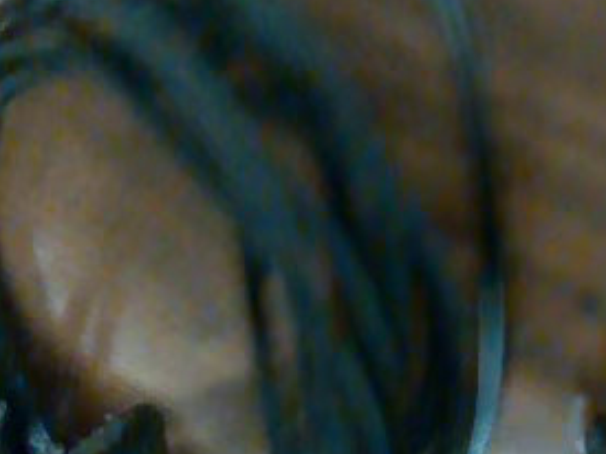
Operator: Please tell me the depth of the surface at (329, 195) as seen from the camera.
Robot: Roughly 97 mm from the viewpoint.
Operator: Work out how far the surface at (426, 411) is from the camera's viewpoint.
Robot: Maybe 98 mm.
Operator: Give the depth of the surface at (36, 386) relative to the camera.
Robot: The camera is 126 mm from the surface at (36, 386).
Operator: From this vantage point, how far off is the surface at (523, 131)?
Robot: Close to 93 mm.
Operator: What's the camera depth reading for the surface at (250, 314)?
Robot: Roughly 107 mm.
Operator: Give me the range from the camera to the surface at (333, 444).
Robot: I'd estimate 97 mm.
